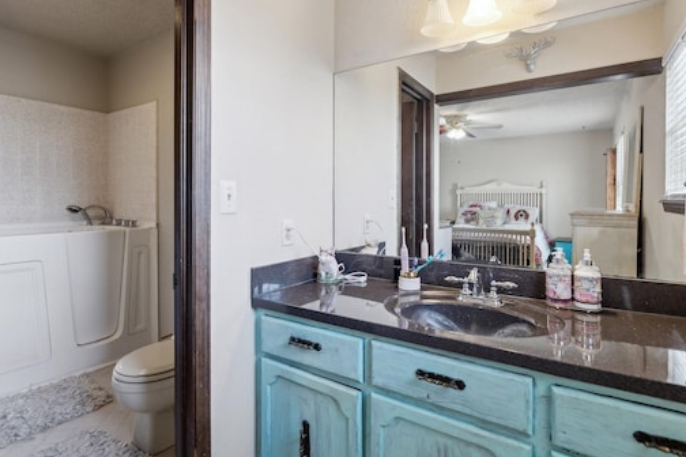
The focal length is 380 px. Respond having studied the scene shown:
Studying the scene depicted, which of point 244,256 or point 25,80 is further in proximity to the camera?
point 25,80

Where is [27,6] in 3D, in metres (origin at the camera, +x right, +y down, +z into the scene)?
(-2.18, -1.54, 2.58)

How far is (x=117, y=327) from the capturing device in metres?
2.86

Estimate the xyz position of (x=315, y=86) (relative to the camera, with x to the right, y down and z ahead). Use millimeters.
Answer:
(-127, -661, 1710)

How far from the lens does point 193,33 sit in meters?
1.20

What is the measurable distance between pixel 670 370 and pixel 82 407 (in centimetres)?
264

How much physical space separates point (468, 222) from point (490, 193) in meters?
0.15

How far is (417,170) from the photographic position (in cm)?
174

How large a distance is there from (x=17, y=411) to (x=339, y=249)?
1.97 meters

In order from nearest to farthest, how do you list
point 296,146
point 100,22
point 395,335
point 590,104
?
point 395,335 < point 590,104 < point 296,146 < point 100,22

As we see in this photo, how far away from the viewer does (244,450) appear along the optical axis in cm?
145

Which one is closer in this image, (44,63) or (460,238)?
(460,238)

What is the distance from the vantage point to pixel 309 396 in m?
1.29

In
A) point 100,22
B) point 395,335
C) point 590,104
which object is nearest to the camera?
point 395,335

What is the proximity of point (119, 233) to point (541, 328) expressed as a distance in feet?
9.26

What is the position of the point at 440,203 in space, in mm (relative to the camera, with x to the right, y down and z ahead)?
(434, -114, 1656)

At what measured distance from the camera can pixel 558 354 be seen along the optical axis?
2.87 ft

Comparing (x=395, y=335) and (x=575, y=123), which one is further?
(x=575, y=123)

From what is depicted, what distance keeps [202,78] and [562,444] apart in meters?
1.41

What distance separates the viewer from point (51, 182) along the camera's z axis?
10.2ft

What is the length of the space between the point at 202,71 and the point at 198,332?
0.86 m

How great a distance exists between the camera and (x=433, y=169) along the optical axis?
5.51 ft

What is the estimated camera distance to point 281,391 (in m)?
1.38
